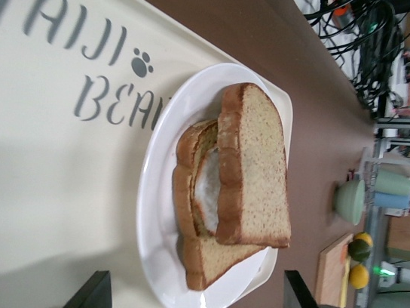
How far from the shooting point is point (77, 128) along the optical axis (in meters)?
0.18

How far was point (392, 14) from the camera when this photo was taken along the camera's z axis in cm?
62.1

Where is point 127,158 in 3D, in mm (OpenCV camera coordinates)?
(-55, 4, 210)

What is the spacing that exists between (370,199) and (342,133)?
39.0 centimetres

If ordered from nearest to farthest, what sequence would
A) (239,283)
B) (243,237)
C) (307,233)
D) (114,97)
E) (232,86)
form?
(114,97) < (243,237) < (232,86) < (239,283) < (307,233)

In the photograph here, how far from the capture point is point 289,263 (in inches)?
19.91

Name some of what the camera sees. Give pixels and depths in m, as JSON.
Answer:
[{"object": "plate", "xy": [158, 238], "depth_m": 0.212}, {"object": "top slice", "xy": [259, 171], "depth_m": 0.247}]

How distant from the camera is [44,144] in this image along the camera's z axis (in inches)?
6.46

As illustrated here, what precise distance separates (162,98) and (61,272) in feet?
0.46

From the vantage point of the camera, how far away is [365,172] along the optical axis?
97.7 centimetres

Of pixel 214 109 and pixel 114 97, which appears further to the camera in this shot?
pixel 214 109

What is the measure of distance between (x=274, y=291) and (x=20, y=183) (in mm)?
425

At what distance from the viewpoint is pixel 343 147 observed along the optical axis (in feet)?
2.52

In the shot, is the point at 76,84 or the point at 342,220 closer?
the point at 76,84

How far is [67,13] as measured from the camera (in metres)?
0.17

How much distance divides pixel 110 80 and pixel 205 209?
0.12 m

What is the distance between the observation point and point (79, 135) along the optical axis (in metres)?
0.18

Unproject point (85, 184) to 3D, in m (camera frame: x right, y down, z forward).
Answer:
(-0.075, 0.019, 0.185)
